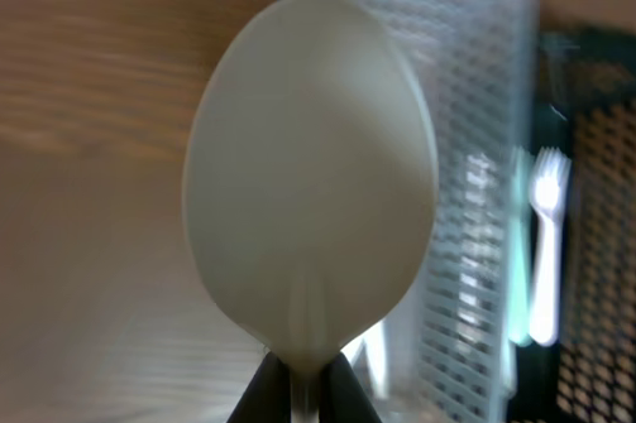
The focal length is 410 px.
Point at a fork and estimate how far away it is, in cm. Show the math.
Pixel: (551, 168)
Edge pixels: (537, 342), (552, 148)
Size in the image = √((552 − 537)² + (342 − 148)²) = 195 px
Physical size ≈ 16.6 cm
Depth = focal length × physical size ÷ size in the image = 410 × 16.6 ÷ 195 = 34.9 cm
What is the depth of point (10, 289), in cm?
27.6
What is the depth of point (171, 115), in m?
0.296
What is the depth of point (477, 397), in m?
0.260
